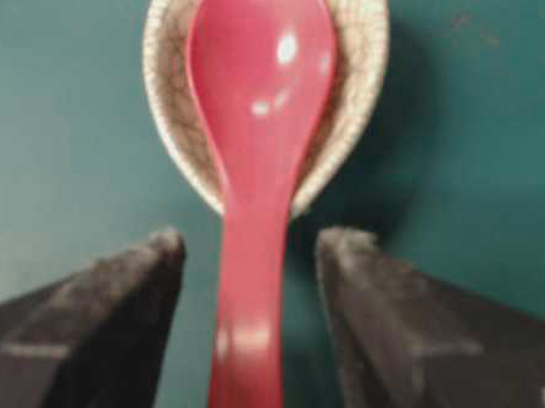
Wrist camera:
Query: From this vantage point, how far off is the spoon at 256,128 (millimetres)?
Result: Somewhere near 195 millimetres.
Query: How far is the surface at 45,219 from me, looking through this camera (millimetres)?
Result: About 213 millimetres.
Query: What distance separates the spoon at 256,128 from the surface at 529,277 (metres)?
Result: They're about 0.076 metres apart.
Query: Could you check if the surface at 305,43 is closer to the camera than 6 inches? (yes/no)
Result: no
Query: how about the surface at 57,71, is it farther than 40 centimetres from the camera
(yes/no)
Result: no
